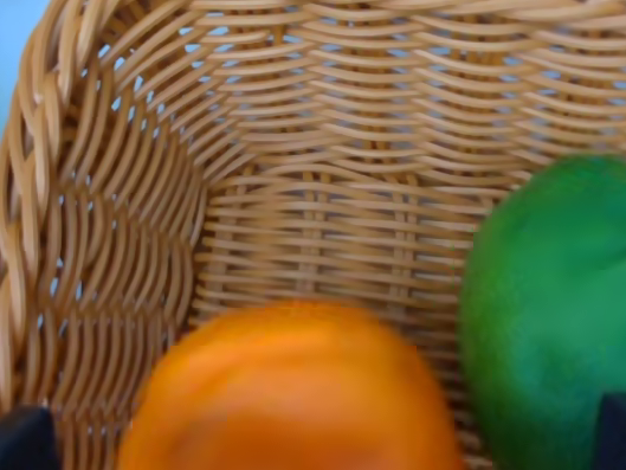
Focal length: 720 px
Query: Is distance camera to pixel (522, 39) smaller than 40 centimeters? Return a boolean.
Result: true
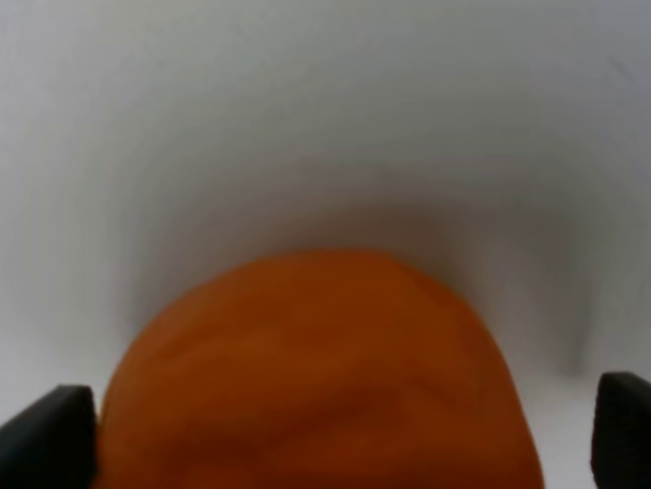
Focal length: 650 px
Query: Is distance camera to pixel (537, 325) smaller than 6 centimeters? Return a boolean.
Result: false
